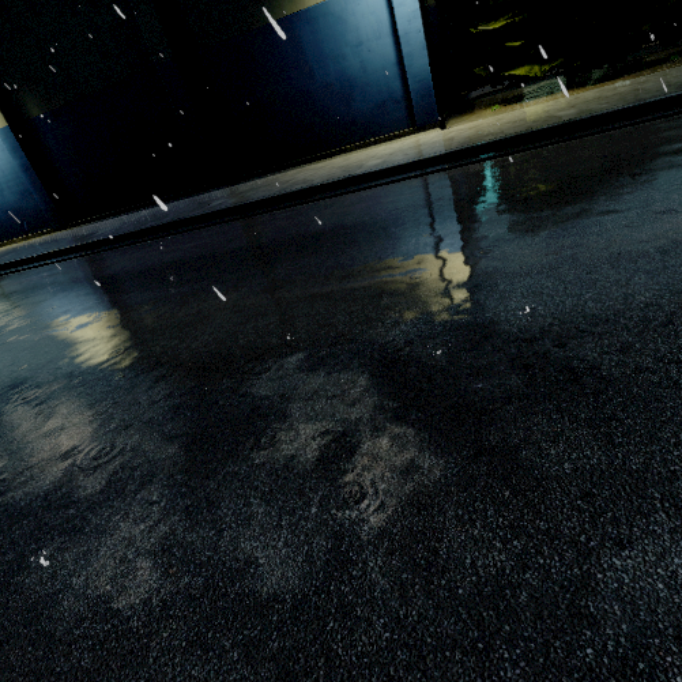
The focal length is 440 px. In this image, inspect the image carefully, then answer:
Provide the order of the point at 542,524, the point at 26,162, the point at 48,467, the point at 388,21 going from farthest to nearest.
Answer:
the point at 26,162 → the point at 388,21 → the point at 48,467 → the point at 542,524

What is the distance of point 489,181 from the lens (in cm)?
667

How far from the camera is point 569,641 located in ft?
4.27

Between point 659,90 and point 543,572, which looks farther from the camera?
point 659,90

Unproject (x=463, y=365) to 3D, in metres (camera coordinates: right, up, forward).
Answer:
(0.76, -0.15, 2.65)

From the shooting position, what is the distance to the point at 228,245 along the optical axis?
7978mm

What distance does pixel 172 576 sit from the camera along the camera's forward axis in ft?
6.39

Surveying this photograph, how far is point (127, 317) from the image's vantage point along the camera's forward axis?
568cm

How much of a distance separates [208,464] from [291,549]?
2.88 feet

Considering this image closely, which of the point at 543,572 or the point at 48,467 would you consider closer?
the point at 543,572

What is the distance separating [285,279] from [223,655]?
4.06 metres

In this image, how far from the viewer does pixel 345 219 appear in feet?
23.5

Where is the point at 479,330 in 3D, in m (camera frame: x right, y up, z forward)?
(0.96, 0.08, 2.95)

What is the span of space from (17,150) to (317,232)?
23083 mm

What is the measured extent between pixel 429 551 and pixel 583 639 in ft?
1.79

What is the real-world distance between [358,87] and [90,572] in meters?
18.6

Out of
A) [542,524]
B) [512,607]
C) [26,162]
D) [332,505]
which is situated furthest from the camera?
[26,162]

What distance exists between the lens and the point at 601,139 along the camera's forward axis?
7086 mm

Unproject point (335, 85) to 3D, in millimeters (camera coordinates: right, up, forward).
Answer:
(-201, 10272, 17083)

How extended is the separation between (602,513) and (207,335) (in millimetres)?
3617

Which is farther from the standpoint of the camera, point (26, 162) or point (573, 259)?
point (26, 162)

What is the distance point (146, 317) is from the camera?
5.44m

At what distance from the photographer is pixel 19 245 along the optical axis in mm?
19340
